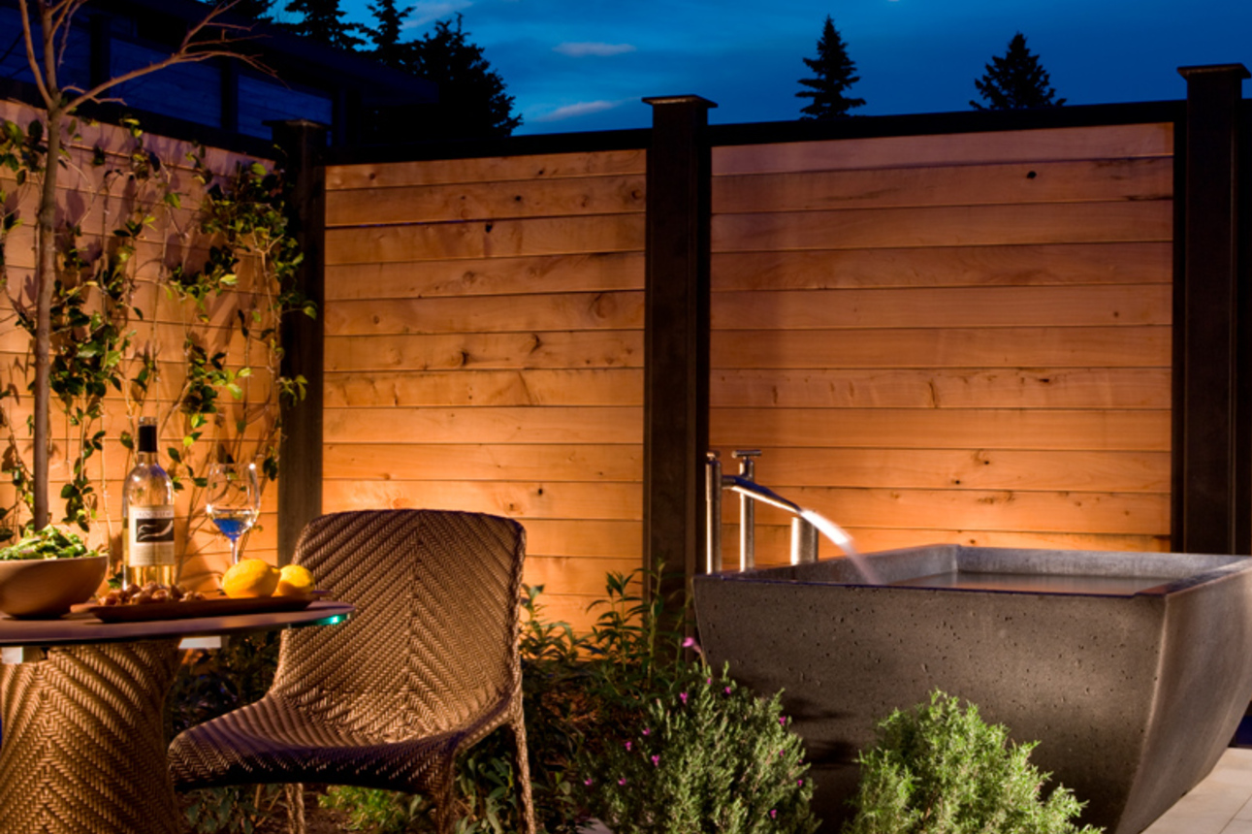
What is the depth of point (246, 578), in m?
2.021
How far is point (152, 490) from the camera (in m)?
2.082
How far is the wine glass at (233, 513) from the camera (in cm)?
223.4
